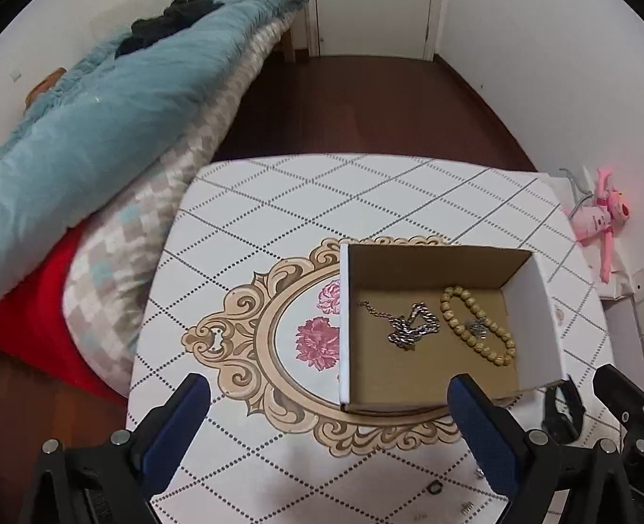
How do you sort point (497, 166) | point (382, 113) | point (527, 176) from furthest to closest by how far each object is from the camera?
point (382, 113)
point (497, 166)
point (527, 176)

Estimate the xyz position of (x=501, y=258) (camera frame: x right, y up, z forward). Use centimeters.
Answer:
(15.6, 0.6, 22.0)

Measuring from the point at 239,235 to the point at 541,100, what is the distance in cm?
121.9

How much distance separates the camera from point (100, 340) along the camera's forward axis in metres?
0.254

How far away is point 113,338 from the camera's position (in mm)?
263

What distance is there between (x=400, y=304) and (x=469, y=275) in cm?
7.2

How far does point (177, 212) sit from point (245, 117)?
114.2 cm

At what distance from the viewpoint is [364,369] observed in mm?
232

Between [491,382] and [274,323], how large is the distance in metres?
0.211

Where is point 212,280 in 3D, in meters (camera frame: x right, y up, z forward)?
(-0.114, -0.018, 0.287)

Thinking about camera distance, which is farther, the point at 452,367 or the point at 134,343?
the point at 134,343

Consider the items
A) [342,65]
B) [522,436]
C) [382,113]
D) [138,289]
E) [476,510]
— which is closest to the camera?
[522,436]

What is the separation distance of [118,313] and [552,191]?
0.633 meters

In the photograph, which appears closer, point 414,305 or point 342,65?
point 414,305

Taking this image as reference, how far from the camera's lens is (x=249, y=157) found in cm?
109.0

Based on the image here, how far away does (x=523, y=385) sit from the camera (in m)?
0.203

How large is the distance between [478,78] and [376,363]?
171.1 centimetres

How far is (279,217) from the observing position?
32.7cm

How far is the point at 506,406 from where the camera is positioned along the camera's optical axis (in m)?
0.203

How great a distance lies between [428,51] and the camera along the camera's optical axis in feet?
5.379

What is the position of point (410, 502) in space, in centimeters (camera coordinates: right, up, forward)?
(7.2, -19.3, 16.8)

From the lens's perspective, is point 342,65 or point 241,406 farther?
point 342,65

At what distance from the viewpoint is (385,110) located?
125.3 centimetres
